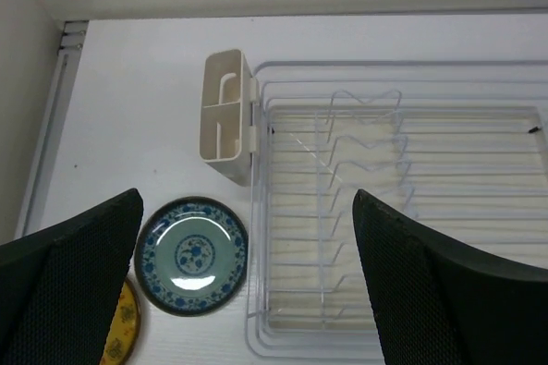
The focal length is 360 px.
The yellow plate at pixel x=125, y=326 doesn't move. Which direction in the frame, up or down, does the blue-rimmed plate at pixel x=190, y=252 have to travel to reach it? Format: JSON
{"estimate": "down"}
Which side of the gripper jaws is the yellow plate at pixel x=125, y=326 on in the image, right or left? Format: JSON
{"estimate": "left"}
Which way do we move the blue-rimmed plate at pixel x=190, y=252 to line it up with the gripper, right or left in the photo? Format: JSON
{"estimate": "right"}
